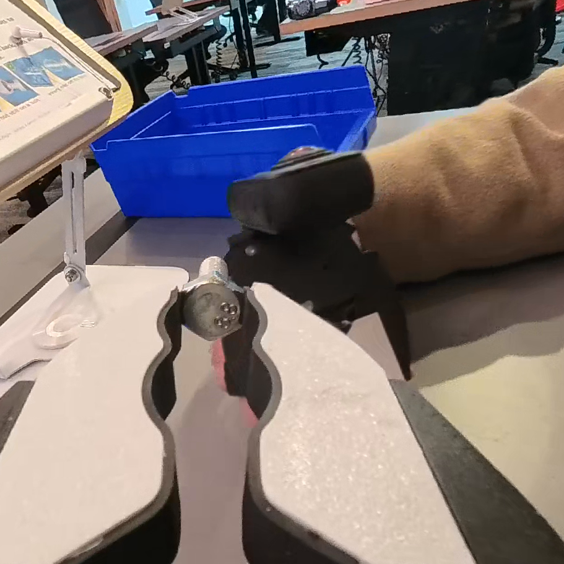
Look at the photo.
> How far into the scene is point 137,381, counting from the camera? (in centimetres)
8.9
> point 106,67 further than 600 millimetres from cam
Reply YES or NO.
NO
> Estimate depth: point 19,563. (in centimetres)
5.6
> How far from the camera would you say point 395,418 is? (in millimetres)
86
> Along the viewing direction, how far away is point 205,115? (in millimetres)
740
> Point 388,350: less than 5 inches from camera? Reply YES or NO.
NO
